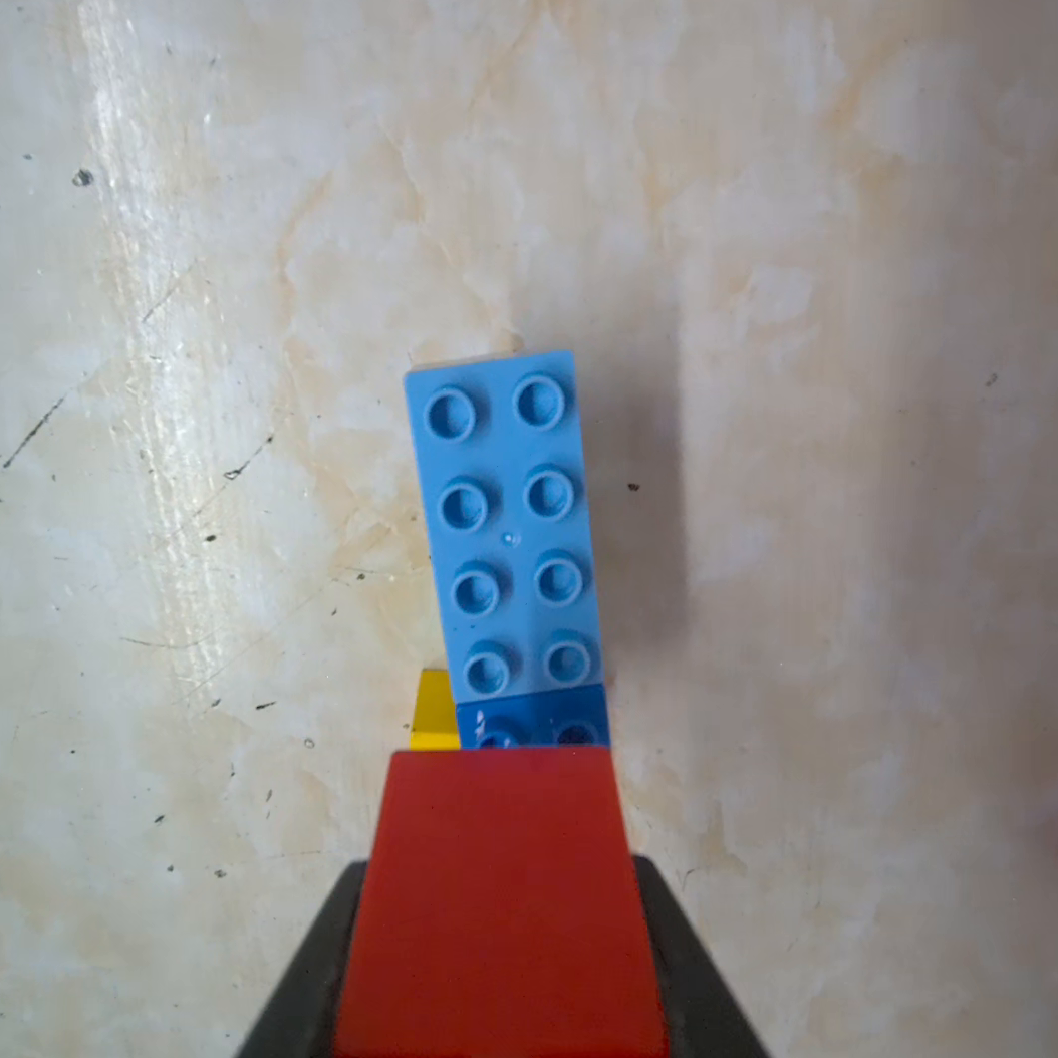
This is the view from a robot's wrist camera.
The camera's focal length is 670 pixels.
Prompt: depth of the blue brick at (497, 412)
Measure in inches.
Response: Around 5 in.

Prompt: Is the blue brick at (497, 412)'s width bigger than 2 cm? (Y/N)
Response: Y.

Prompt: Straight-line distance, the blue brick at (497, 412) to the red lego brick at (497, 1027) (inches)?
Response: Around 3 in.

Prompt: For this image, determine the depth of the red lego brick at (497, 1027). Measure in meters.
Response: Around 0.06 m.

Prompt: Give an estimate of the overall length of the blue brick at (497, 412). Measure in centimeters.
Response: Around 6 cm.

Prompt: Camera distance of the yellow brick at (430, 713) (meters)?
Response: Around 0.18 m.

